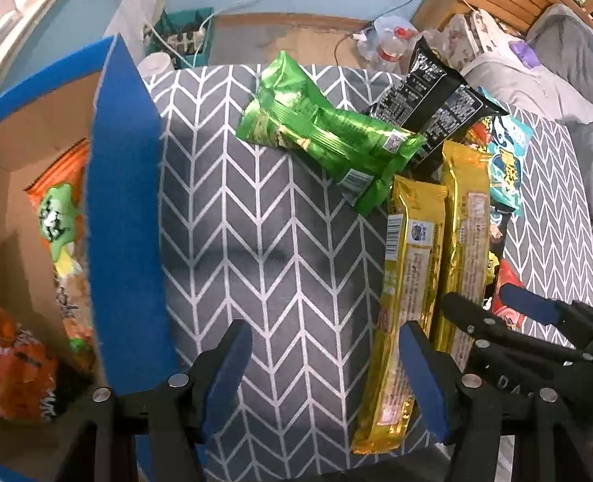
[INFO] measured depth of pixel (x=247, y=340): 11.1 centimetres
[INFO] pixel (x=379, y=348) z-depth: 18.4 centimetres
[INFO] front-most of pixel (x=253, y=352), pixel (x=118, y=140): pixel (x=118, y=140)
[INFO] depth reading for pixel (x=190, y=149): 21.9 centimetres
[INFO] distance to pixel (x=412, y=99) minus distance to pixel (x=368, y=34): -86.4 centimetres
